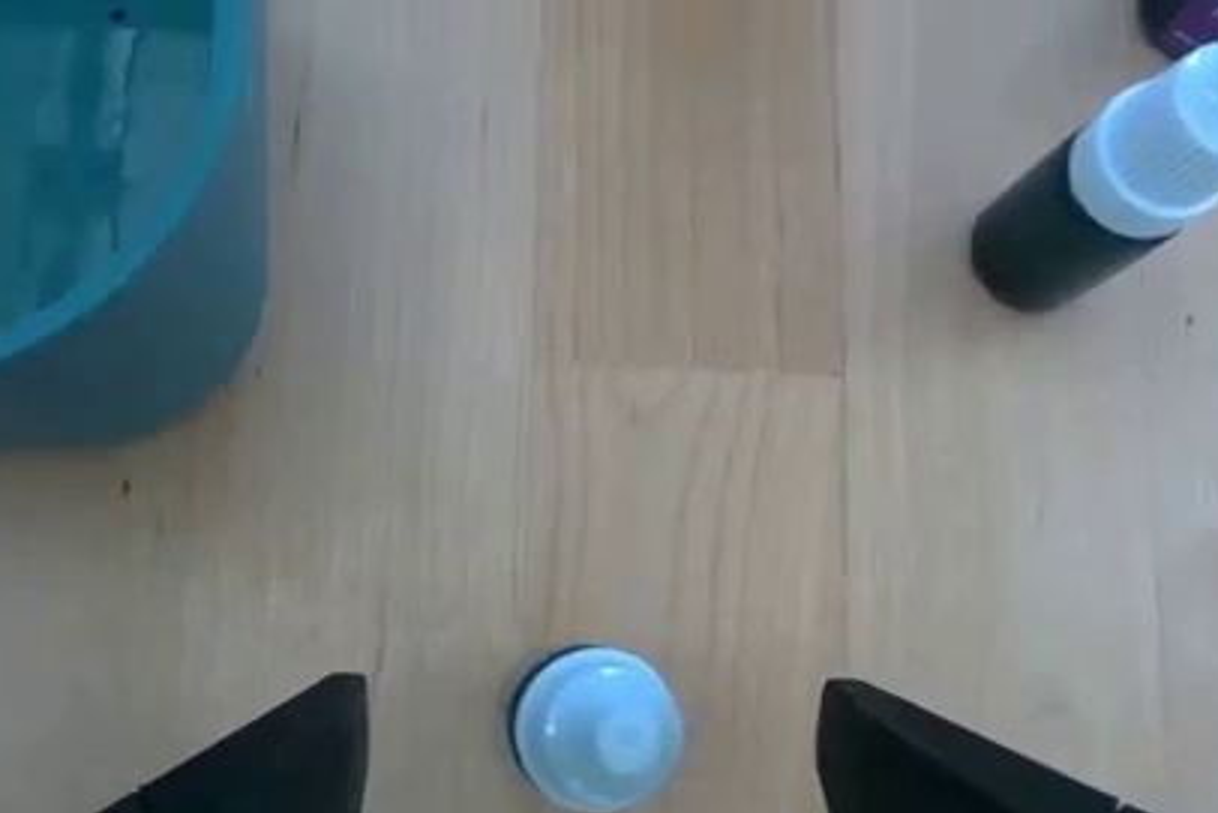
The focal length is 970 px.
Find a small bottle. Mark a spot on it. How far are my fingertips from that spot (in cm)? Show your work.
Where the fingertips would meet: at (591, 719), depth ~ 11.0 cm
Small bottle: at (1141, 175), depth ~ 11.4 cm
Ahead = object depth - fingertip depth = 11.4 - 11.0 = 0.4 cm
Right of the fingertips ~ 6.6 cm
Down from the fingertips ~ -6.4 cm
Distance = sqrt(ahead**2 + right**2 + down**2) = sqrt(0.4**2 + 6.6**2 + (-6.4)**2) = 9.2 cm
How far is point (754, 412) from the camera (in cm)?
14.3
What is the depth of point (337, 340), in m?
0.141
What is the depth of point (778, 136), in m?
0.149
